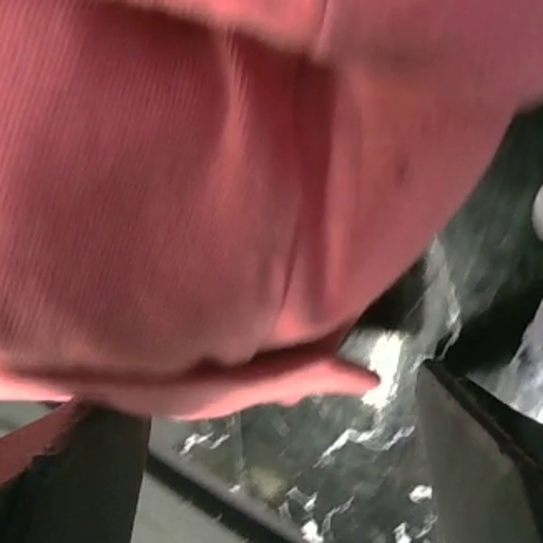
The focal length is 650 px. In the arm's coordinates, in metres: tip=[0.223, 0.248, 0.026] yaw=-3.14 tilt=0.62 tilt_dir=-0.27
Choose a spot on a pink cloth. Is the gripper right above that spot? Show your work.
Pink cloth: at (112, 143)
Where the gripper would land: (282, 375)
Gap right in the image ≈ 0.002 m
Gap up in the image ≈ 0.076 m
Image right, in the arm's axes = (cos(yaw), sin(yaw)) = (cos(-3.14), sin(-3.14)) = (-1.000, -0.002)
Image up, in the arm's axes = (-sin(yaw), cos(yaw)) = (0.002, -1.000)
Move = gap right × image right + gap up × image up = 0.002 × (-1.000, -0.002) + 0.076 × (0.002, -1.000) = (-0.002, -0.076) m
Target = tip + move = (0.223, 0.248) + (-0.002, -0.076) = (0.221, 0.172) m
Length of the move = √((-0.002)² + (-0.076)²) = 0.076 m
Lined up (within 0.02 m)? 0.076 ≥ 0.02, so no
